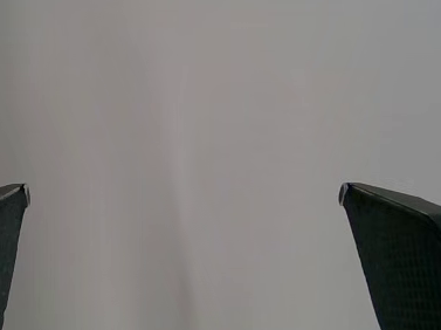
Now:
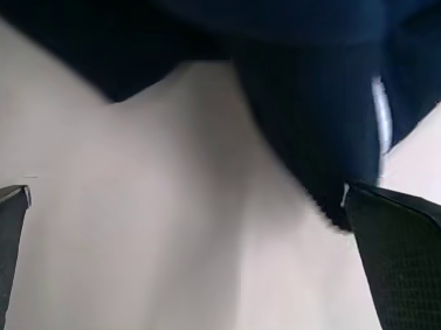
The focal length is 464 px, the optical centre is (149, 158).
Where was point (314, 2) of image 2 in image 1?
out of view
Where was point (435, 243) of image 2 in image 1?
on the gripper
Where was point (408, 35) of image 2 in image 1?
out of view
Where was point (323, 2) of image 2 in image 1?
out of view
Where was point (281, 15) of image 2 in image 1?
out of view
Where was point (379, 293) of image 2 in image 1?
on the gripper
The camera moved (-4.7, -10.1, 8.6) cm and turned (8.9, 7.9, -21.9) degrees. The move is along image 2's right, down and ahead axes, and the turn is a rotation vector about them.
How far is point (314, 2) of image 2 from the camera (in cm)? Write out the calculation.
In image 1: out of view, so can't triangulate
Depth ≈ 8.5 cm
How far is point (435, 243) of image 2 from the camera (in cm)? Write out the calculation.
In image 1: it moves with the camera, so can't triangulate
Depth ≈ 7.0 cm
